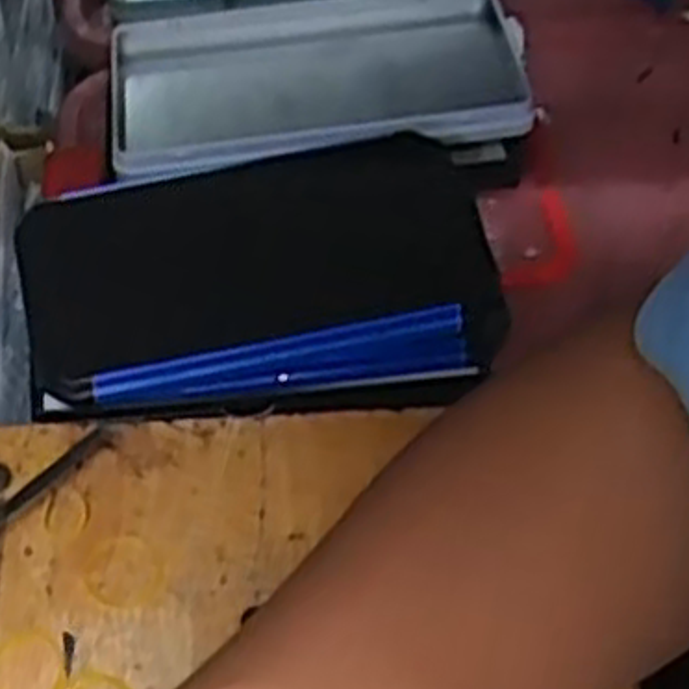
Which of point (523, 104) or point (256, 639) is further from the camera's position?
point (523, 104)

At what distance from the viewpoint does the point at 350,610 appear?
0.32 metres

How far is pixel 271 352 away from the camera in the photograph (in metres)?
0.45

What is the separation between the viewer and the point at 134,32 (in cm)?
57.3

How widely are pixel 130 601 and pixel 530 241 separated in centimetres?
23.3

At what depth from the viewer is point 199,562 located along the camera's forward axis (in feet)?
1.34

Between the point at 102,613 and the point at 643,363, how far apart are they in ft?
0.60

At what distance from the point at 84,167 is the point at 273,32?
0.11m

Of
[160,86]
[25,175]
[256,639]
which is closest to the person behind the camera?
[256,639]

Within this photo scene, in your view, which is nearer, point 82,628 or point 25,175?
point 82,628

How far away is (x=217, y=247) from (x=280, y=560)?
0.14 meters

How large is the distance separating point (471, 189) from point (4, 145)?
0.24 meters

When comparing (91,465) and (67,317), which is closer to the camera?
(91,465)

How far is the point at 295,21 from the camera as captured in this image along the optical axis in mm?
573

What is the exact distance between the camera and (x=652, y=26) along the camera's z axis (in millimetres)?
586

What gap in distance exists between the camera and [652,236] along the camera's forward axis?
53.9cm

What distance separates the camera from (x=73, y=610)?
0.39m

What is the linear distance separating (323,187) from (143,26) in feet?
0.46

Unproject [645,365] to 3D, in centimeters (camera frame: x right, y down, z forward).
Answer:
(8.2, 0.6, 35.6)

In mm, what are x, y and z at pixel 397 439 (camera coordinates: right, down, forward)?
(18, 34, 445)

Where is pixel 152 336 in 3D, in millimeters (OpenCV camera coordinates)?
(-80, -4, 511)

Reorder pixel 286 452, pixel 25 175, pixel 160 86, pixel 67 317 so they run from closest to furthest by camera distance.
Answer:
pixel 286 452, pixel 67 317, pixel 160 86, pixel 25 175

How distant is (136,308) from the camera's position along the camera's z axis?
19.85 inches
